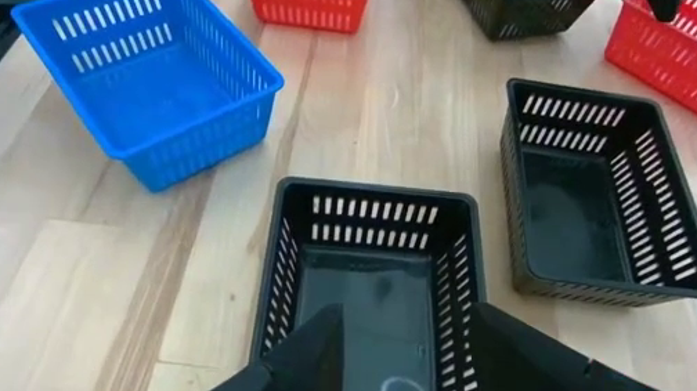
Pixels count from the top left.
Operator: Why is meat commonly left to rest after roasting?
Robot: Resting helps the meat retain its juices when it is carved.
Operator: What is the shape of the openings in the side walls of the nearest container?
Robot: Narrow, elongated slots
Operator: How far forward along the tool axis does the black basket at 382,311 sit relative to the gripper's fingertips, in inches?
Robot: I'd say 5.6 inches.
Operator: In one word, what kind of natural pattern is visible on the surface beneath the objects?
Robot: Grain
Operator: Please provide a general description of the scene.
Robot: Several open plastic baskets in blue, black and red are arranged on a light wooden surface. The baskets that are clearly visible appear to be empty. Dark gripper fingers extend into view from the bottom edge of the photo.
